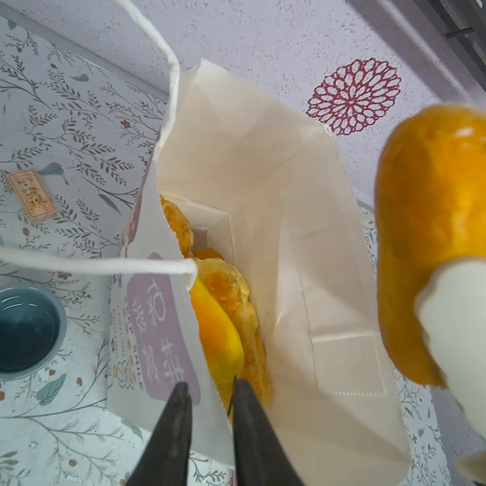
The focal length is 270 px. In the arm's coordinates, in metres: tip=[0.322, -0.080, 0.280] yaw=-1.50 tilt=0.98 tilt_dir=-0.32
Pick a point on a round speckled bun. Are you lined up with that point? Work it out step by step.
Round speckled bun: at (477, 193)
Going straight down, the gripper lands at: (201, 395)
Offset right in the picture ≈ 0.053 m
Offset up in the picture ≈ 0.055 m
Picture right, in the arm's axes = (cos(yaw), sin(yaw)) = (cos(-1.50), sin(-1.50)) = (0.071, -0.997)
Picture up, in the arm's axes = (-sin(yaw), cos(yaw)) = (0.997, 0.071)
Move = offset right × picture right + offset up × picture up = 0.053 × (0.071, -0.997) + 0.055 × (0.997, 0.071) = (0.059, -0.049) m
New position = tip + move = (0.322, -0.080) + (0.059, -0.049) = (0.381, -0.129) m
Length of the move = √(0.059² + (-0.049)²) = 0.077 m
Lined up (within 0.02 m)? 0.077 ≥ 0.02, so no
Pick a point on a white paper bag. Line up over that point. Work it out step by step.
White paper bag: at (248, 166)
Going straight down, the gripper lands at: (201, 395)
Offset right in the picture ≈ 0.074 m
Offset up in the picture ≈ 0.165 m
Picture right, in the arm's axes = (cos(yaw), sin(yaw)) = (cos(-1.50), sin(-1.50)) = (0.071, -0.997)
Picture up, in the arm's axes = (-sin(yaw), cos(yaw)) = (0.997, 0.071)
Move = offset right × picture right + offset up × picture up = 0.074 × (0.071, -0.997) + 0.165 × (0.997, 0.071) = (0.170, -0.062) m
New position = tip + move = (0.322, -0.080) + (0.170, -0.062) = (0.492, -0.142) m
Length of the move = √(0.170² + (-0.062)²) = 0.181 m
Lined up already (within 0.02 m)? 0.181 ≥ 0.02, so no
